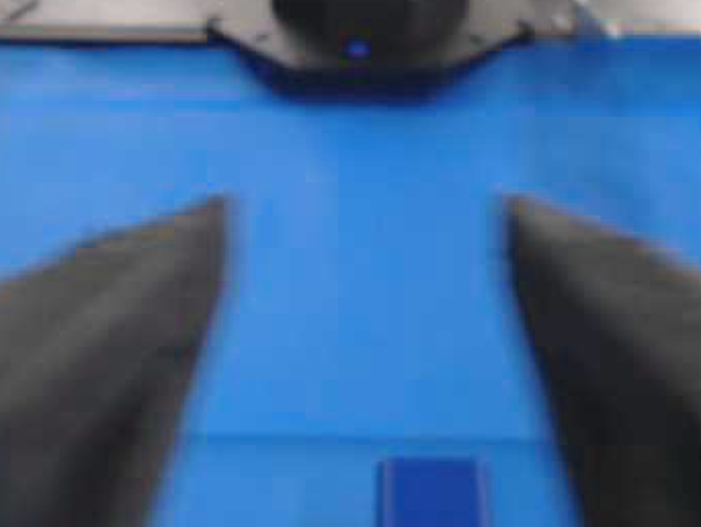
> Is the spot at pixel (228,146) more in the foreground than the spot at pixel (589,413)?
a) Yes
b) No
b) No
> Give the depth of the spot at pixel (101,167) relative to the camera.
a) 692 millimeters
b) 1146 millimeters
a) 692 millimeters
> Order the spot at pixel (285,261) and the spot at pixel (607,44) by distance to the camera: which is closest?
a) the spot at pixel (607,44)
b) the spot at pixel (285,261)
b) the spot at pixel (285,261)
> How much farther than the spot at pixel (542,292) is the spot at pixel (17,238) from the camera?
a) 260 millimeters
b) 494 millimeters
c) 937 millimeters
b) 494 millimeters
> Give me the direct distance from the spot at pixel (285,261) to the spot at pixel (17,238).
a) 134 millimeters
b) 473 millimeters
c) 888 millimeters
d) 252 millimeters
a) 134 millimeters
